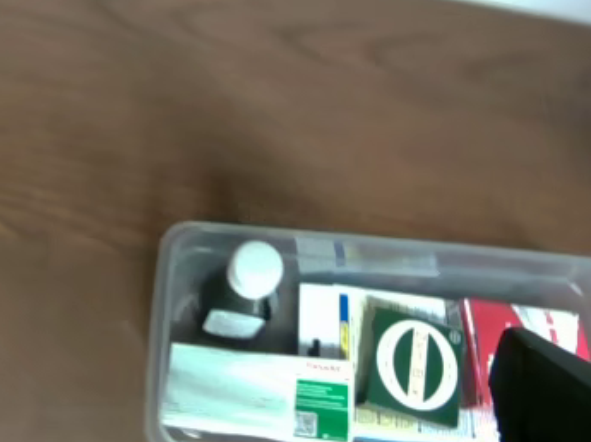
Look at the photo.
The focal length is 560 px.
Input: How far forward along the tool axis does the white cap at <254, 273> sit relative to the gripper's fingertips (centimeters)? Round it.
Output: 19
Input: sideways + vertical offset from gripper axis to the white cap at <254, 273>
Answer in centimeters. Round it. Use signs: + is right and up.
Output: 2, -12
